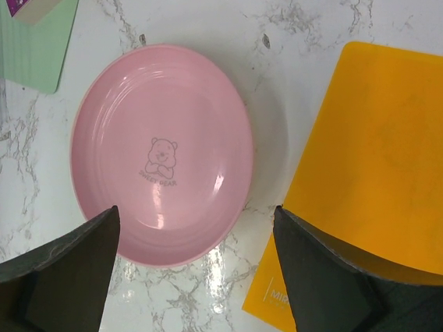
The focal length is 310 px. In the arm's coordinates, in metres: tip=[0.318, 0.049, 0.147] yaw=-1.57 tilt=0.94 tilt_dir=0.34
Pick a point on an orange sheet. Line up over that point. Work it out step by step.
Orange sheet: at (388, 142)
Spot straight below the gripper: (258, 196)
Gap right in the picture ≈ 0.100 m
Gap up in the picture ≈ 0.043 m
Picture right, in the arm's axes = (cos(yaw), sin(yaw)) = (cos(-1.57), sin(-1.57)) = (0.001, -1.000)
Picture up, in the arm's axes = (-sin(yaw), cos(yaw)) = (1.000, 0.001)
Move = gap right * picture right + gap up * picture up = 0.100 * (0.001, -1.000) + 0.043 * (1.000, 0.001) = (0.043, -0.100) m
Goal = tip + move = (0.318, 0.049) + (0.043, -0.100) = (0.361, -0.051) m
Distance to move = sqrt(0.043^2 + (-0.100)^2) = 0.109 m
Lined up already (within 0.02 m)? 0.109 >= 0.02, so no
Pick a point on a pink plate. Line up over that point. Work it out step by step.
Pink plate: at (163, 152)
Spot straight below the gripper: (258, 196)
Gap right in the picture ≈ -0.095 m
Gap up in the picture ≈ 0.041 m
Picture right, in the arm's axes = (cos(yaw), sin(yaw)) = (cos(-1.57), sin(-1.57)) = (0.001, -1.000)
Picture up, in the arm's axes = (-sin(yaw), cos(yaw)) = (1.000, 0.001)
Move = gap right * picture right + gap up * picture up = -0.095 * (0.001, -1.000) + 0.041 * (1.000, 0.001) = (0.041, 0.095) m
Goal = tip + move = (0.318, 0.049) + (0.041, 0.095) = (0.359, 0.144) m
Distance to move = sqrt(0.041^2 + 0.095^2) = 0.103 m
Lined up already (within 0.02 m)? 0.103 >= 0.02, so no
